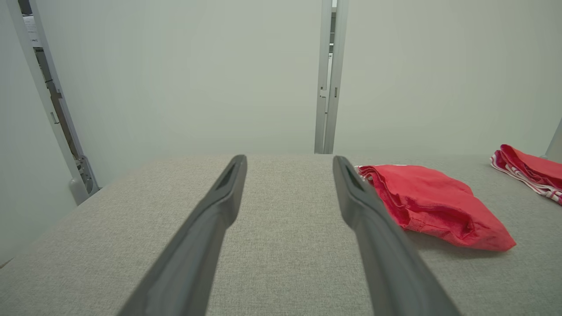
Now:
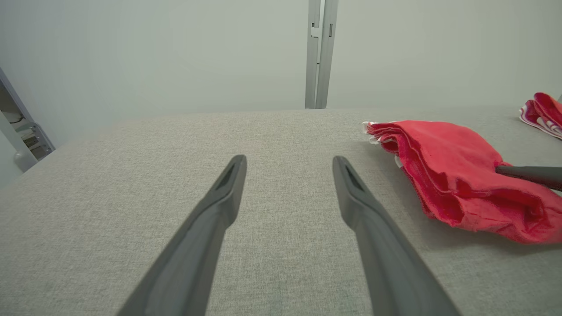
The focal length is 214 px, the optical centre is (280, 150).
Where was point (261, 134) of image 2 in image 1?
[281, 171]
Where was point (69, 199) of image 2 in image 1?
[143, 210]
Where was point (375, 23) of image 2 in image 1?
[372, 87]
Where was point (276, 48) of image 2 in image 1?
[292, 105]
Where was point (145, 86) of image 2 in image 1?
[183, 130]
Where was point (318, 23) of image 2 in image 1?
[326, 87]
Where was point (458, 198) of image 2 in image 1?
[408, 210]
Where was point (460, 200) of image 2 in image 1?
[409, 211]
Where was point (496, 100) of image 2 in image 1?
[487, 150]
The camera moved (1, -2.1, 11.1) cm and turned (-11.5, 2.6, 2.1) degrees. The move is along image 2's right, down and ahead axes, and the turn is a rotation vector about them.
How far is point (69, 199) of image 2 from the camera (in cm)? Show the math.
Match in image 1: (143, 210)
Lens distortion: too large to triangulate
Estimated depth ≈ 24.5 cm
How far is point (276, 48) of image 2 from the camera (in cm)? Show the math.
Match in image 1: (292, 105)
Lens distortion: small
With the camera's turn undone = (292, 105) rotated by (11.5, -2.6, -2.1) degrees = (280, 57)
Disparity in y = 57 − 48 = 9 px, too small to triangulate
Estimated depth ≈ 64.6 cm
